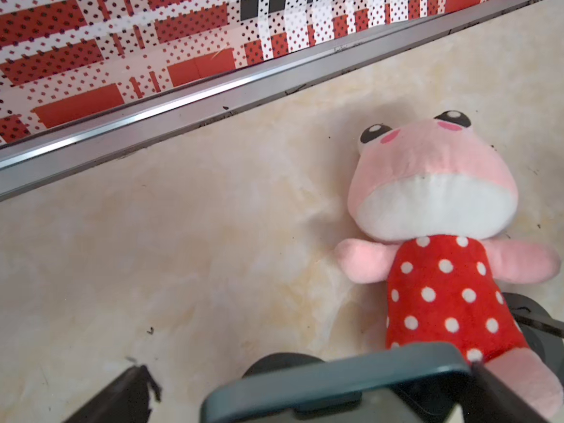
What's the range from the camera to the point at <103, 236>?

25.4cm

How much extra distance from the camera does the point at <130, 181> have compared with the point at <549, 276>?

8.3cm

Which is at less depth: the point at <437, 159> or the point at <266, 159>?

the point at <437, 159>

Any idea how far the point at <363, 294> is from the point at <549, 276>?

12.0cm

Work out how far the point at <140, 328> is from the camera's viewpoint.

23.3cm

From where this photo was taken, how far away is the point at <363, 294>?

25.1cm

